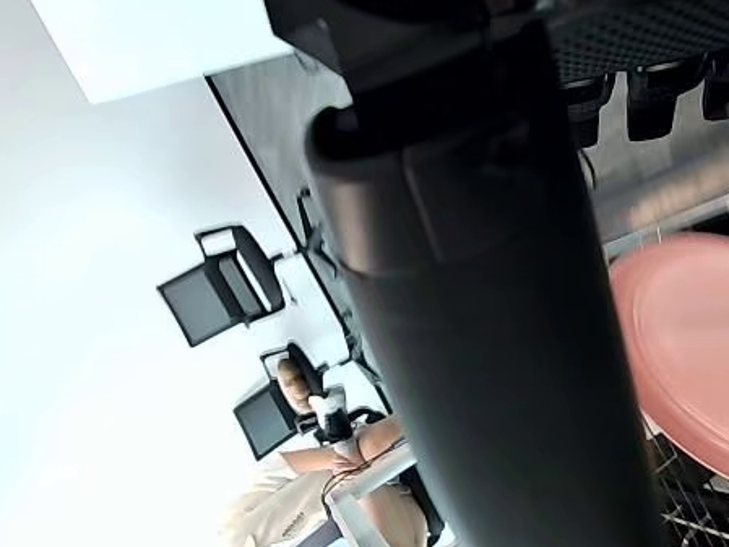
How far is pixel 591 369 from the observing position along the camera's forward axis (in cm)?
4.8

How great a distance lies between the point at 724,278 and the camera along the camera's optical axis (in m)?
0.26

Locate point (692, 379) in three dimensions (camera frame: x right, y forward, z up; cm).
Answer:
(23.0, 31.5, -7.4)

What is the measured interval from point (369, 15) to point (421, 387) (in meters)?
0.04

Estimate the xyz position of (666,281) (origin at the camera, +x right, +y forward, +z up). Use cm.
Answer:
(19.6, 29.5, -0.5)

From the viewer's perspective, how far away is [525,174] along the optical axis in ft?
0.14

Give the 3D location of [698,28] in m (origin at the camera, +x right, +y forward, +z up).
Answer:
(0.043, 0.059, 0.032)

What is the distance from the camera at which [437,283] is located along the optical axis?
0.158ft

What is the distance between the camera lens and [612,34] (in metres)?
0.06

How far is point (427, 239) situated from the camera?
0.153 feet

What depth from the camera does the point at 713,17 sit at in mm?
57

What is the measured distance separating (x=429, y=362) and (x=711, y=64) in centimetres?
11.8

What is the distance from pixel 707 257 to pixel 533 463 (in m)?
0.28

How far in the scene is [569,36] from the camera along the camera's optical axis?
5.8 cm

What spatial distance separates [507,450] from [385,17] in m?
0.04

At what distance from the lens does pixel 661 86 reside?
0.415ft
